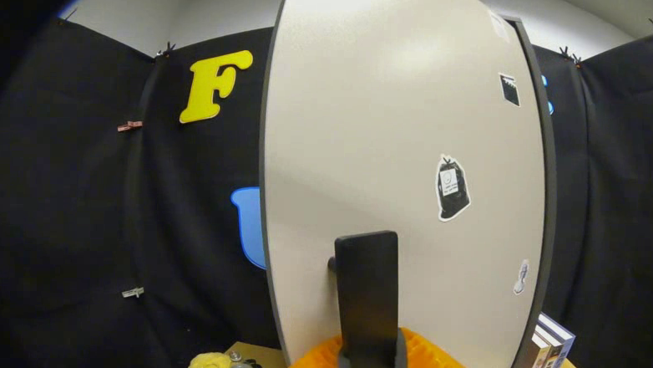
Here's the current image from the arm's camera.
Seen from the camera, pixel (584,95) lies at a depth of 73.9 cm.
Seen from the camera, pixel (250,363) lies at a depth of 66.1 cm.
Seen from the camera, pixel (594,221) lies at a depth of 68.7 cm.
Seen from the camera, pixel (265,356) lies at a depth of 70.5 cm.
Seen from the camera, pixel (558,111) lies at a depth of 77.3 cm.
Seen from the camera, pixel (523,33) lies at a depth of 29.2 cm.
